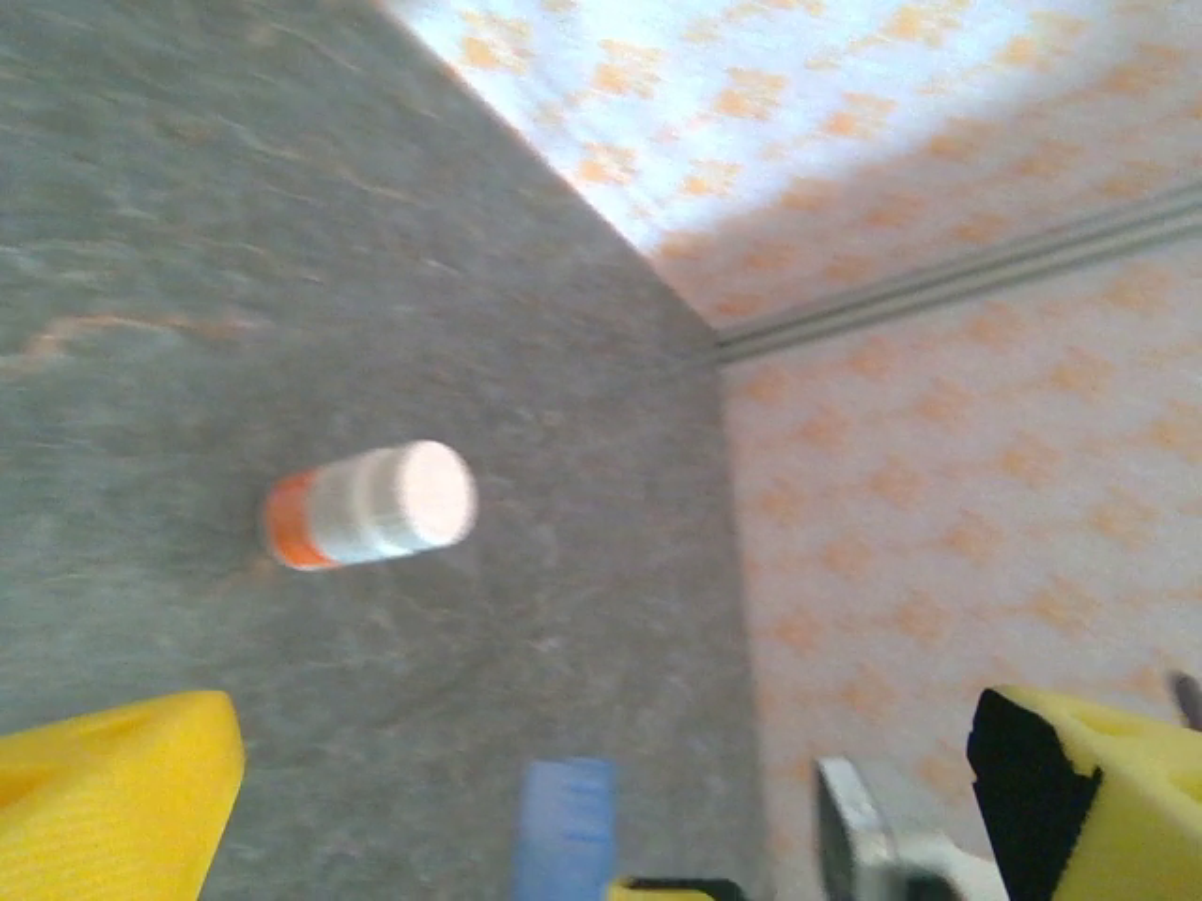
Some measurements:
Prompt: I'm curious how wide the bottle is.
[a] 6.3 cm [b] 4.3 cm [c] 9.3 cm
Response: b

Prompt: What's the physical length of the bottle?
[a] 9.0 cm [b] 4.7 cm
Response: a

